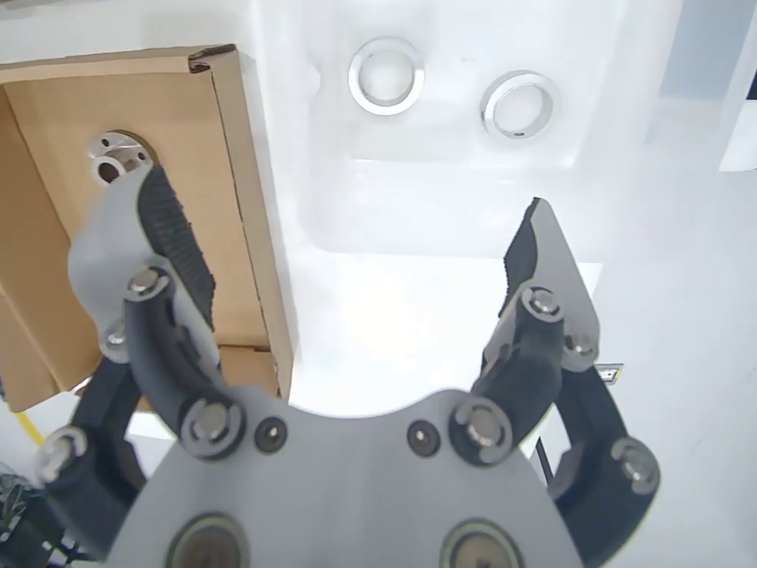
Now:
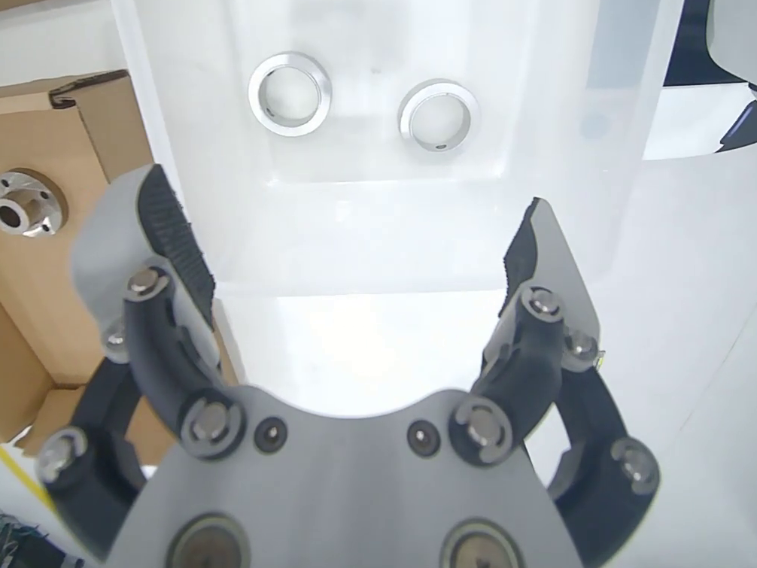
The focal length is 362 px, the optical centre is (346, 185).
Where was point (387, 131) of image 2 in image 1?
[471, 115]
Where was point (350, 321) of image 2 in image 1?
[407, 297]
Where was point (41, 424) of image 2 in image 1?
hidden
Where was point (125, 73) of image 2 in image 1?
[233, 47]
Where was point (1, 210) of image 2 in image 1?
[102, 166]
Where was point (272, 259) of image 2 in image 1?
[343, 232]
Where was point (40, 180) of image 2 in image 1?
[139, 142]
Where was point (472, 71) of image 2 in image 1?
[557, 65]
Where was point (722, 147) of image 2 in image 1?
out of view
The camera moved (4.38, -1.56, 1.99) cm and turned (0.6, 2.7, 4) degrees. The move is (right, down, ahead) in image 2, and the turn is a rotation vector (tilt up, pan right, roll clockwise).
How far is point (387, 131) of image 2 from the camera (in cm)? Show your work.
Same point in image 1: (471, 115)
Lens distortion: small
Without the rotation = (471, 115) rotated by (-0.6, -2.7, -4) degrees = (447, 112)
Disparity in x = 447 − 387 = 60 px
Pixels from centre = 447 − 346 = 101 px
Depth = (focal length × move right − pixels from centre × move ahead) / disparity = (362 × 4.38 − 101 × 1.99) / 60 = (1585.56 − 200.99) / 60 = 1384.57 / 60 = 23.1 cm
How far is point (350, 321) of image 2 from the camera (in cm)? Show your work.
Same point in image 1: (407, 297)
Lens distortion: small
Without the rotation = (407, 297) rotated by (-0.6, -2.7, -4) degrees = (398, 296)
Disparity in x = 398 − 350 = 48 px
Pixels from centre = 398 − 346 = 52 px
Depth = (focal length × move right − pixels from centre × move ahead) / disparity = (362 × 4.38 − 52 × 1.99) / 48 = (1585.56 − 103.48) / 48 = 1482.08 / 48 = 30.9 cm
